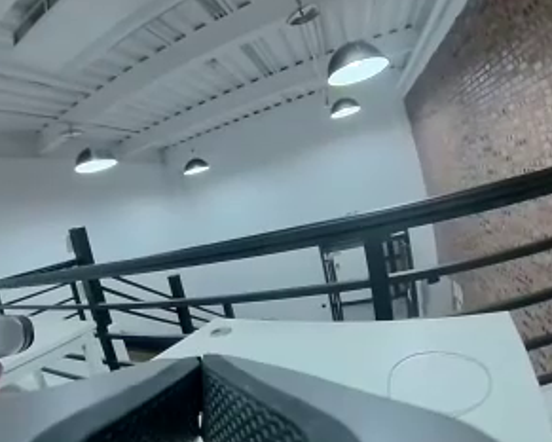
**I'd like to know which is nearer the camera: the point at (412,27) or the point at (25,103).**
point at (25,103)

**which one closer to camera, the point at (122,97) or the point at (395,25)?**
point at (122,97)

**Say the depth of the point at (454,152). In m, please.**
3.51

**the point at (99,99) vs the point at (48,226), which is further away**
point at (48,226)

